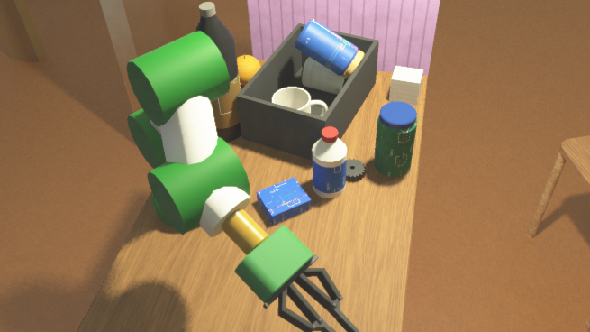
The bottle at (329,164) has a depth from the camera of 1054 mm.
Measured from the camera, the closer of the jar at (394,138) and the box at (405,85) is the jar.
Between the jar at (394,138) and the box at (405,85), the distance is 245 mm.
